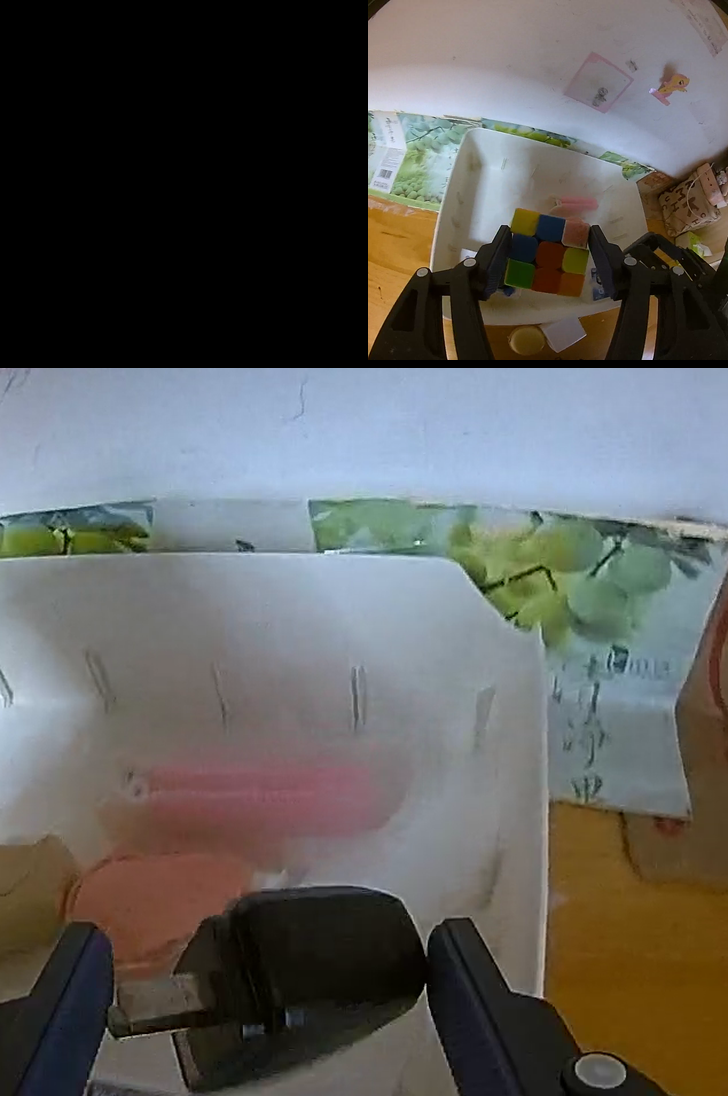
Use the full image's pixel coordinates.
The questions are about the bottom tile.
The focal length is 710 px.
| required jaw opening for the black charger at (309, 987) | 45 mm. |
